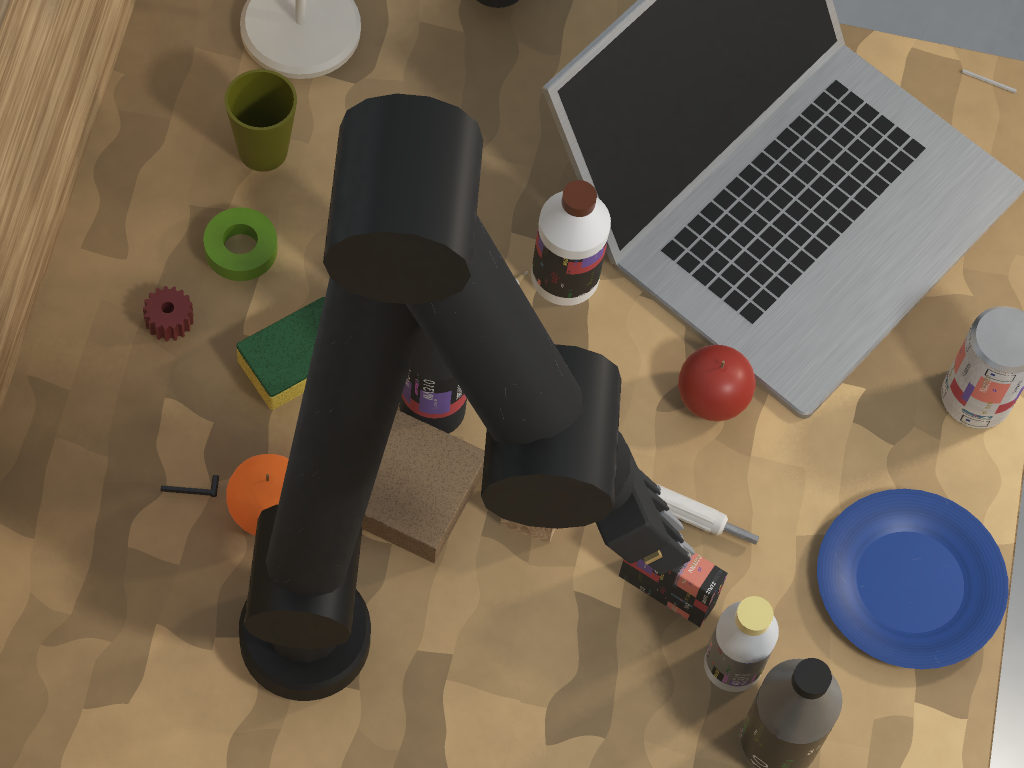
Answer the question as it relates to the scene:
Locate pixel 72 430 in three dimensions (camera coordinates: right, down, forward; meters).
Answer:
(-0.389, 0.041, 2.178)

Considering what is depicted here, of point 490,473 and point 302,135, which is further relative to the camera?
point 302,135

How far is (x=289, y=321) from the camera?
7.228 ft

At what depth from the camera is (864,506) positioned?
218.3cm

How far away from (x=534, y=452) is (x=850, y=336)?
0.784m

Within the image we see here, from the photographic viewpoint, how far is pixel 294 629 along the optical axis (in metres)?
1.953

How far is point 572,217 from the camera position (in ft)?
7.084

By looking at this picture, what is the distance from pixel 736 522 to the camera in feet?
7.160

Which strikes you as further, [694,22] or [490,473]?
[694,22]

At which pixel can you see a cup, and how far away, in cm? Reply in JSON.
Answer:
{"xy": [261, 117], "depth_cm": 230.7}

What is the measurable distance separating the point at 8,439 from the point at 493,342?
81.9 centimetres

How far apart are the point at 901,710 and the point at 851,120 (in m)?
0.588

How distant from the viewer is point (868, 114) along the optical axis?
93.18 inches

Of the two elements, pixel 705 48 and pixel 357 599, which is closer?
pixel 357 599

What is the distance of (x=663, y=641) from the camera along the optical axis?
212.8cm

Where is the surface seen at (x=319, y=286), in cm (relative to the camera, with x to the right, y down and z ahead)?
(-17.7, -8.9, 225.9)

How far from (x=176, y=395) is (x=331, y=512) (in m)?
0.468

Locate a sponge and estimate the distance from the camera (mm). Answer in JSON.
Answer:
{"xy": [281, 355], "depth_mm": 2188}

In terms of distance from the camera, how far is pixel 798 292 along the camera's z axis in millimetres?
2276
